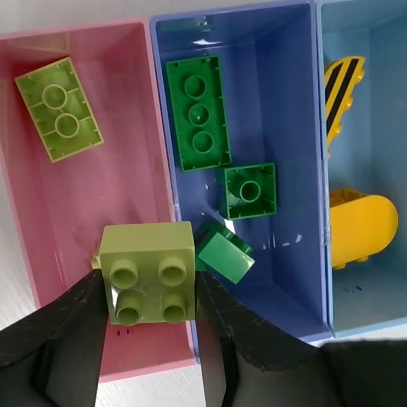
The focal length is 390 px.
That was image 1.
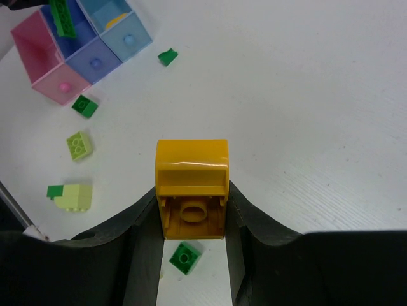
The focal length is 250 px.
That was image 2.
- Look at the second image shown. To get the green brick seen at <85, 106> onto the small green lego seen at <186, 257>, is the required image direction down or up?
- Down.
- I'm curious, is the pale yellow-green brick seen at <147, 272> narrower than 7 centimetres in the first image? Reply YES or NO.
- YES.
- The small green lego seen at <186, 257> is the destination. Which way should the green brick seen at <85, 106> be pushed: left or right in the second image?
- Right.
